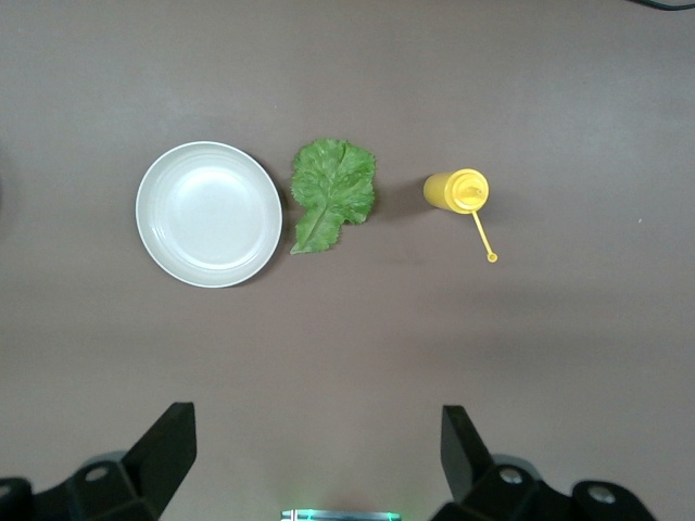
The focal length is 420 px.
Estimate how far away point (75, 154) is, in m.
0.579
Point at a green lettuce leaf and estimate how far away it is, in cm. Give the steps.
Pixel: (333, 170)
Opposite edges: (333, 139), (333, 243)
Size in the image = 243 − 139 = 104 px
Real size ≈ 14.1 cm
Depth = focal length × real size ÷ size in the image = 420 × 14.1 ÷ 104 = 56.9 cm
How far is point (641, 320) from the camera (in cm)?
61.7
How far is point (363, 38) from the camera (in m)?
0.549
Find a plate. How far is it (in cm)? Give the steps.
Pixel: (209, 208)
Opposite edges: (209, 141), (209, 287)
Size in the image = 287 − 141 = 146 px
Real size ≈ 19.9 cm
Depth = focal length × real size ÷ size in the image = 420 × 19.9 ÷ 146 = 57.2 cm
